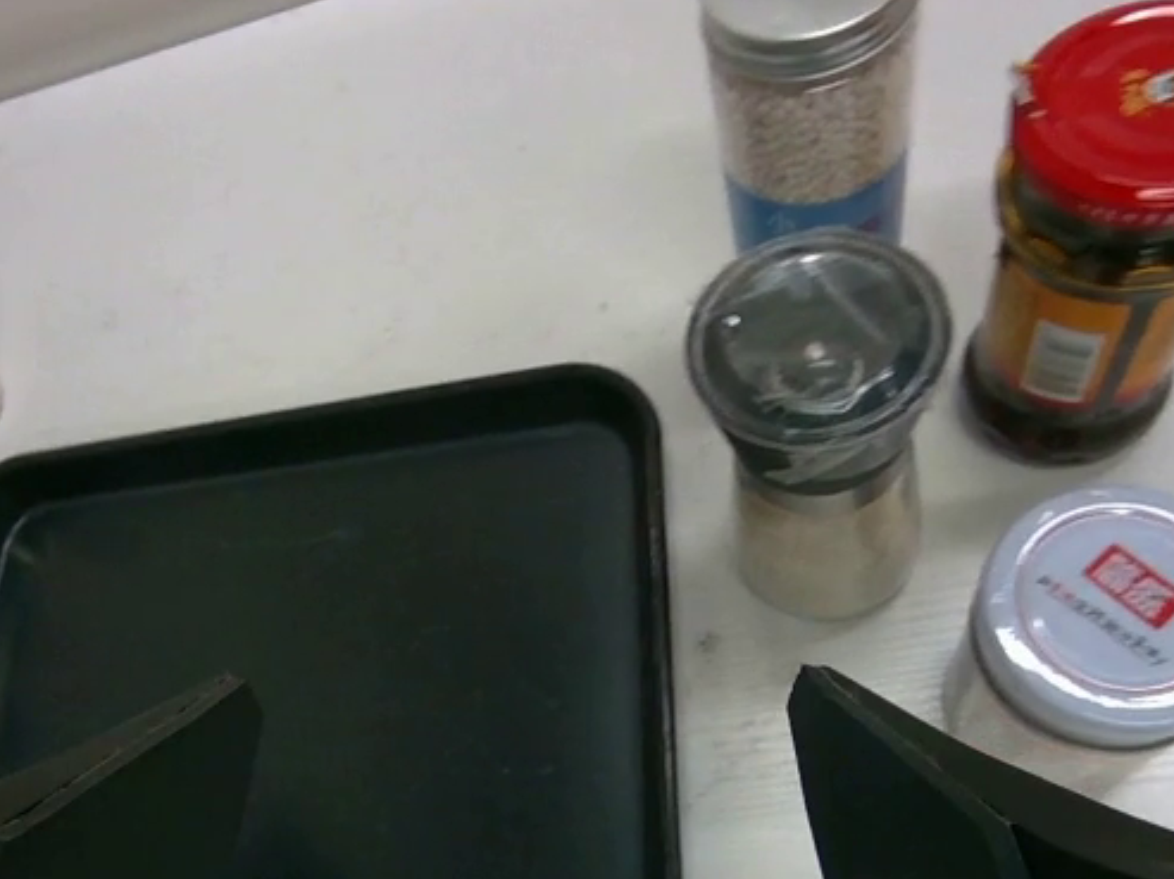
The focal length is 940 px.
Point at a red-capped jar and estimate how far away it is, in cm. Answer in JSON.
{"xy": [1129, 208], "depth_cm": 21.3}
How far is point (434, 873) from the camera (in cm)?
33.3
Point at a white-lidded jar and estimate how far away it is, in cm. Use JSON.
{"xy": [1120, 618], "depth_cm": 21.3}
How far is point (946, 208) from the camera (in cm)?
37.9
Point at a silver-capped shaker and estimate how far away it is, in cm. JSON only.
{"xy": [810, 115], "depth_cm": 25.7}
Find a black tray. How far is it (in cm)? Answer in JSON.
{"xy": [663, 708], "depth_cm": 31.1}
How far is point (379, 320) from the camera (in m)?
0.440
